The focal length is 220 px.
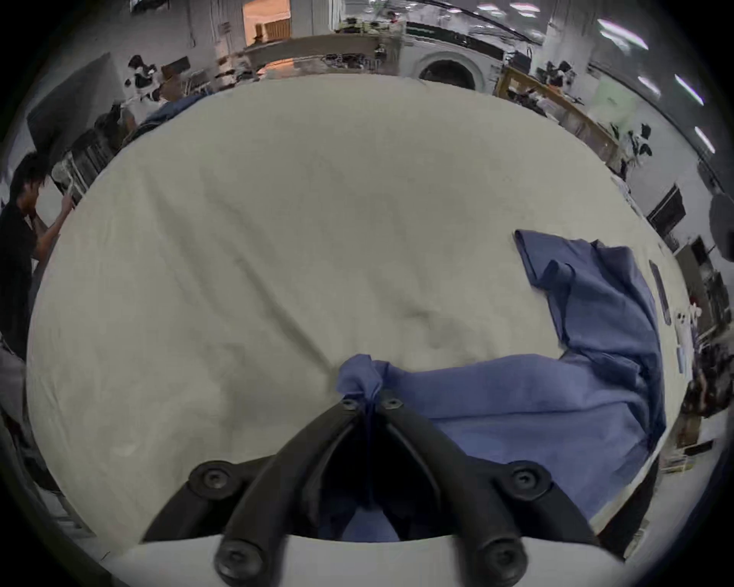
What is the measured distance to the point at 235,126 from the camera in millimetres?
230

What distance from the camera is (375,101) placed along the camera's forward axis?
28.5 centimetres
